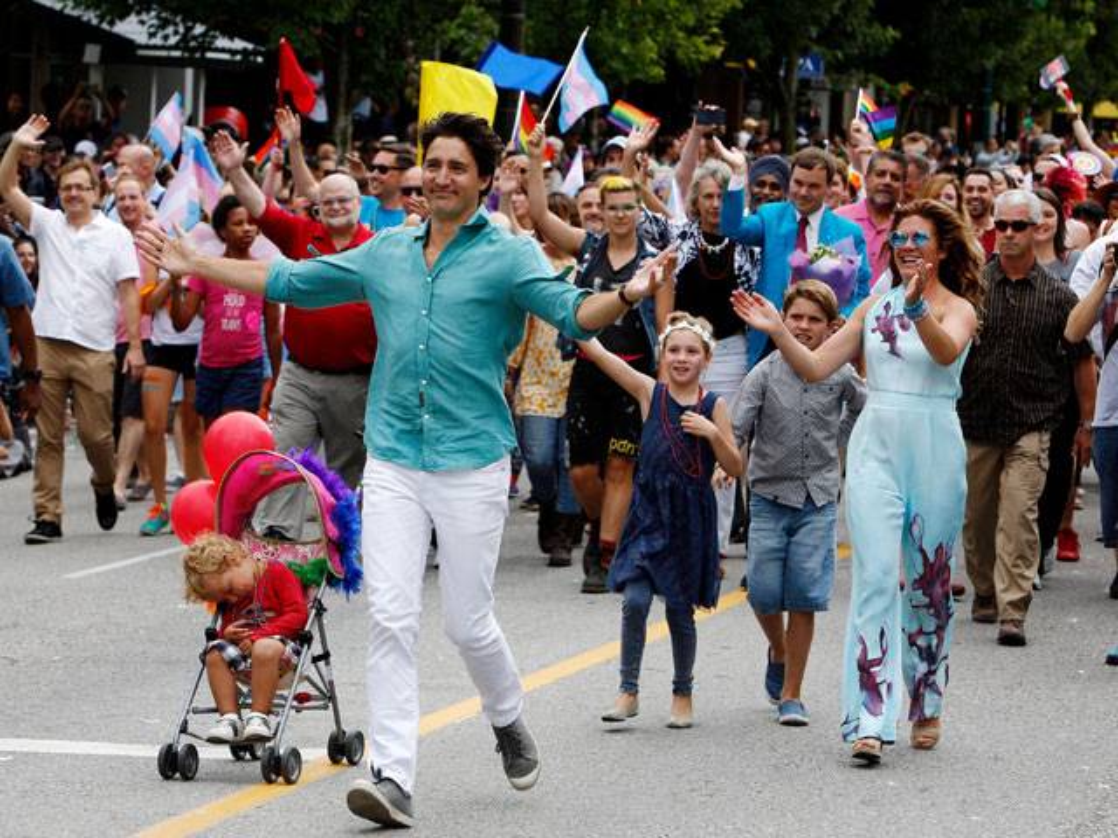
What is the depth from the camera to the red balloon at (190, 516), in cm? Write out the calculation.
Edges: (191, 482), (191, 542)
True size across the line of sight ~ 20.9 cm
Apparent size = 542 - 482 = 60 px
Focal length ~ 4360 px
Depth = focal length * true size / apparent size = 4360 * 20.9 / 60 = 1518.7 cm
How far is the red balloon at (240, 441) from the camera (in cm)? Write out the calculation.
Edges: (202, 460), (266, 422)
True size across the line of sight ~ 26.2 cm
Apparent size = sqrt((266 - 202)**2 + (460 - 422)**2) = 74 px
Depth = focal length * true size / apparent size = 4360 * 26.2 / 74 = 1543.7 cm
